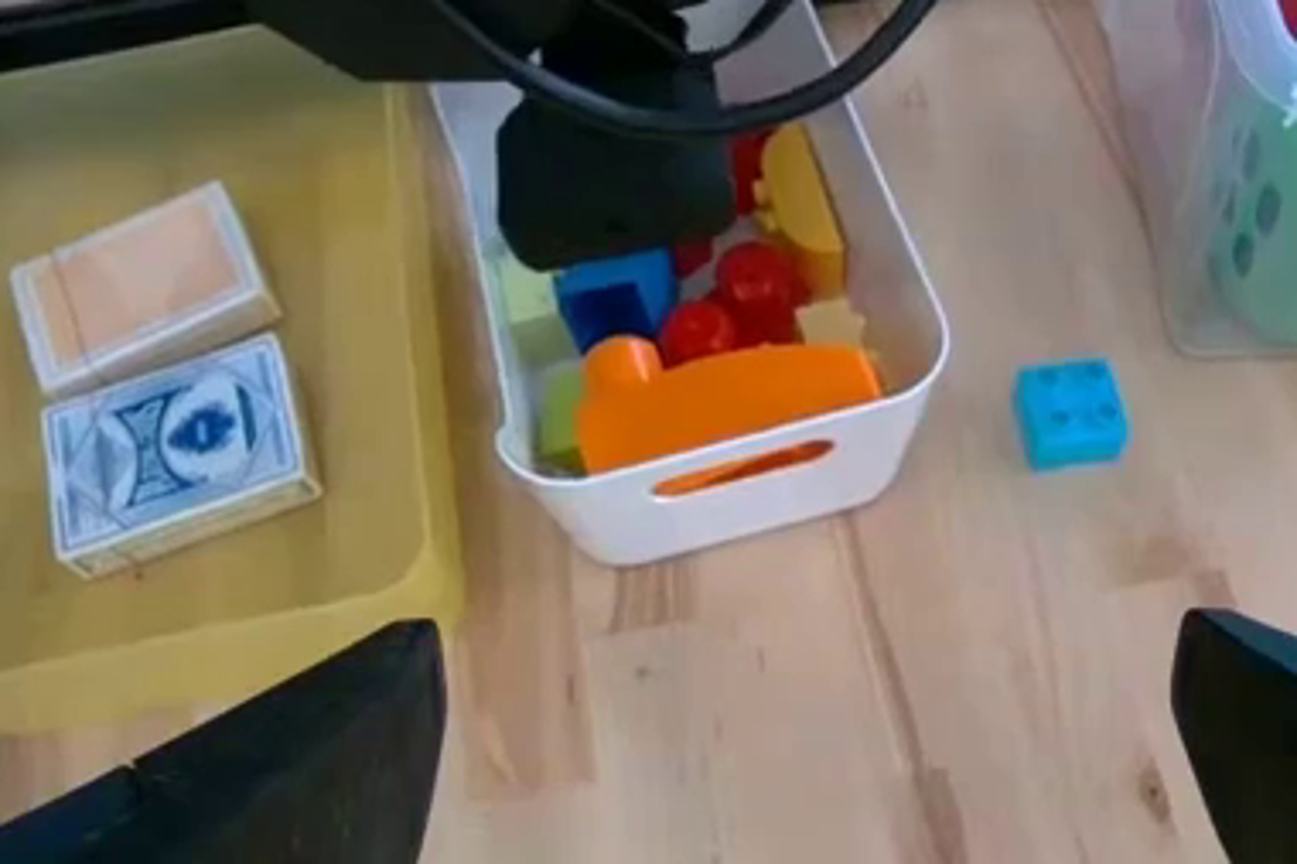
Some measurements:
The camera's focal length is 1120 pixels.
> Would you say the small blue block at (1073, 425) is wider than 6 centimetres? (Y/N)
N.
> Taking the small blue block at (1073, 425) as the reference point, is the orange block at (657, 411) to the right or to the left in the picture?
Left.
